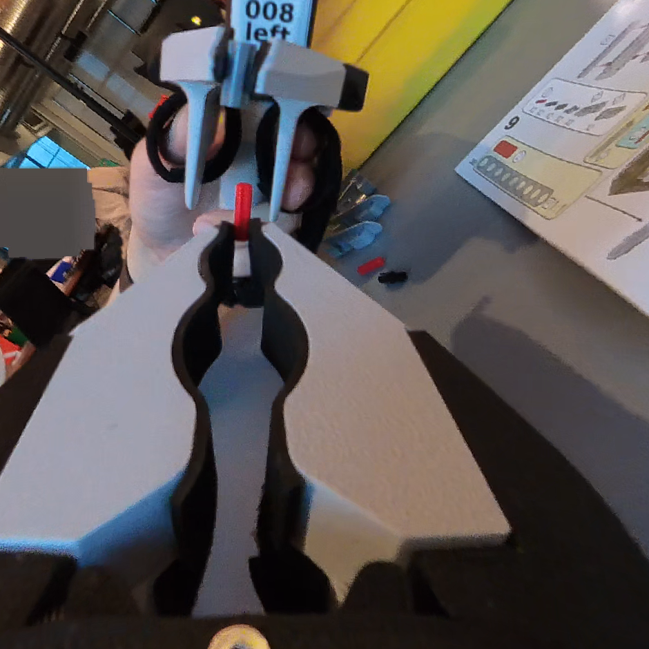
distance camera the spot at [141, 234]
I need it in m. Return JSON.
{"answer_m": 0.280}
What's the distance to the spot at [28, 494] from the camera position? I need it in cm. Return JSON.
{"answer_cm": 6.7}
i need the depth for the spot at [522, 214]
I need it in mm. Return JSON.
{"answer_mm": 207}
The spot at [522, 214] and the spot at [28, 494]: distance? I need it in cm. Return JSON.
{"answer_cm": 18.6}
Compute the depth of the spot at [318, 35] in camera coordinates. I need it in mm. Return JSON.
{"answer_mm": 322}
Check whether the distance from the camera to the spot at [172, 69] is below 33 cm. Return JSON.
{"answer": true}
